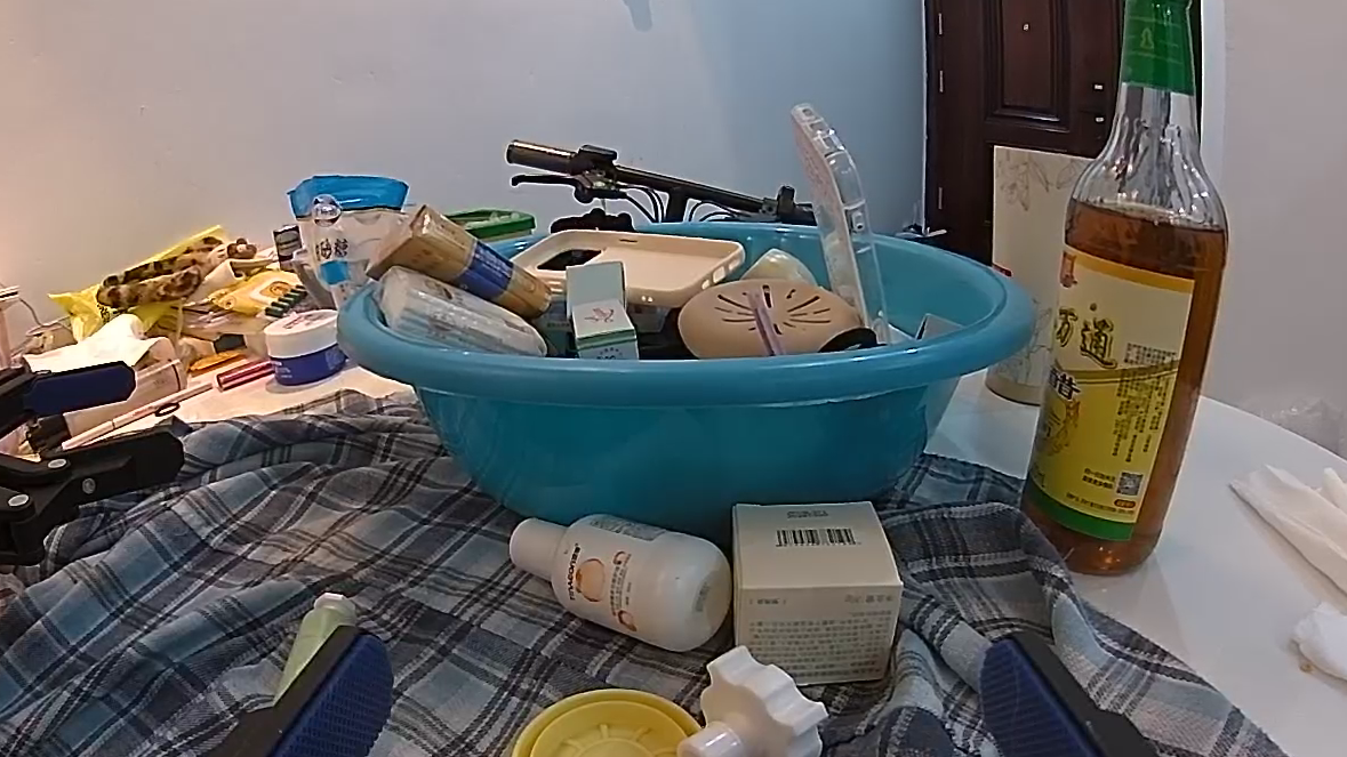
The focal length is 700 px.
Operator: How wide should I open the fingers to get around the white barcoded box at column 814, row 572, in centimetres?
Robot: 5.1 cm
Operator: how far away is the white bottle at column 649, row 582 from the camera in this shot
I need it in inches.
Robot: 8.7 in
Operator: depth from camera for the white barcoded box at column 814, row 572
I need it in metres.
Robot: 0.210 m
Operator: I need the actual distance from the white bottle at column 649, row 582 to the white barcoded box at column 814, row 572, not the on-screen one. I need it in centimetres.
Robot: 5.2 cm
